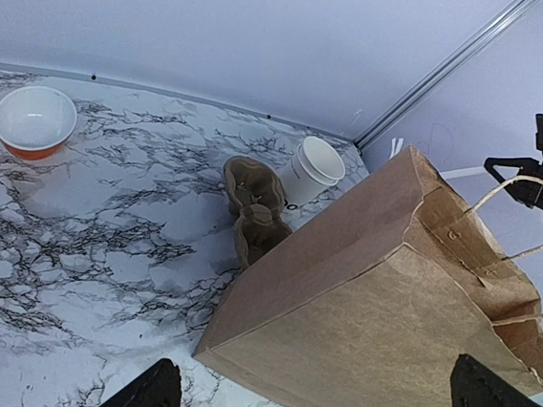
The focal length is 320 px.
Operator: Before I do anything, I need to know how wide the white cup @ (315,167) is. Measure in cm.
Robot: About 7.2 centimetres.
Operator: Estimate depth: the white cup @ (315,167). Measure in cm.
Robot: It's about 48.7 centimetres away.
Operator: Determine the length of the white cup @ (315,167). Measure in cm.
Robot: Approximately 11.2 centimetres.
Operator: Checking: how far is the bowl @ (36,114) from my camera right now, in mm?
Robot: The camera is 313 millimetres from the bowl @ (36,114).
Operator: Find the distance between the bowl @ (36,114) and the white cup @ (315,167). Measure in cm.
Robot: Around 42.2 centimetres.
